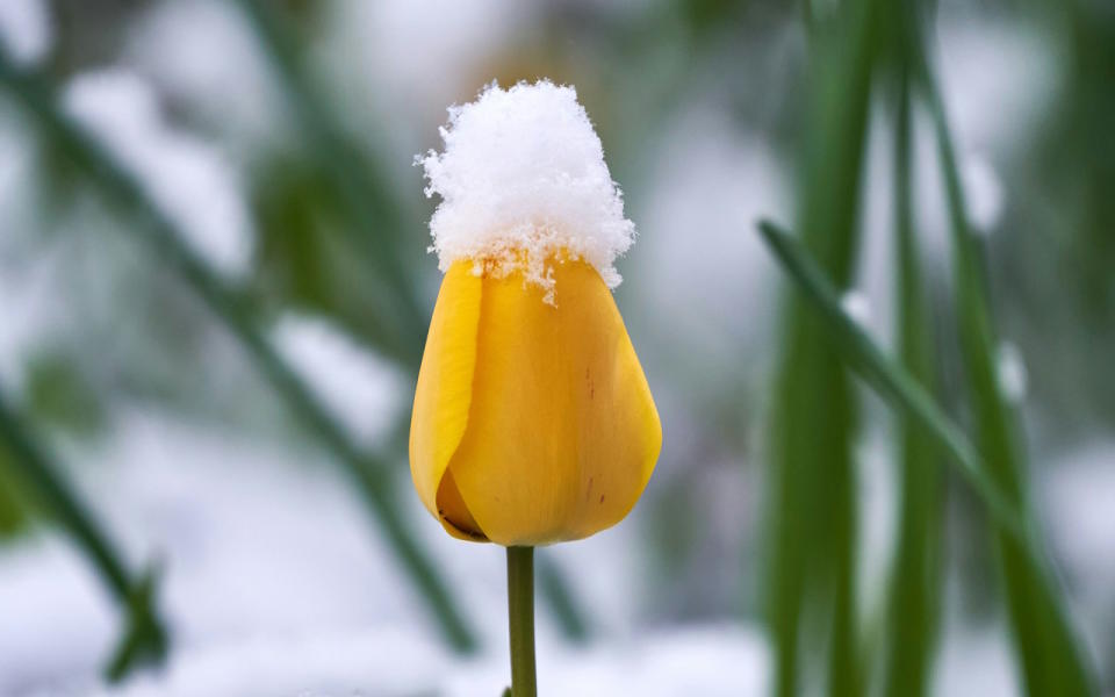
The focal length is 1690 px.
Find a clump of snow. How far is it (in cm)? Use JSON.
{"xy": [524, 187], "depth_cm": 31.3}
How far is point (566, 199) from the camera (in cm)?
31.1
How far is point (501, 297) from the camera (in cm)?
30.7
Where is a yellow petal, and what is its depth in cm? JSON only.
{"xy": [554, 412], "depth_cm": 30.8}
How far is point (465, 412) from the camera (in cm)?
30.6
